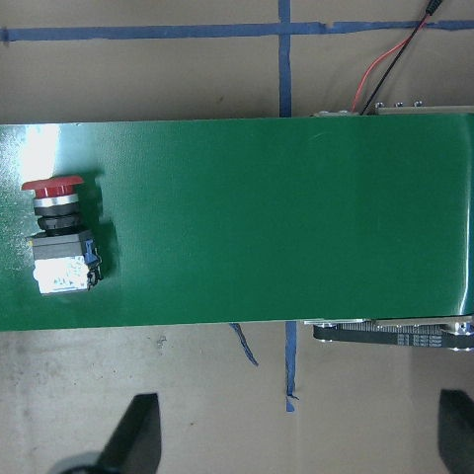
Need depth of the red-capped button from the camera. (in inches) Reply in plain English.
Around 12.5 inches.

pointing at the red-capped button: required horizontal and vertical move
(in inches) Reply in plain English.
Just 6.1 inches to the left and 2.9 inches up.

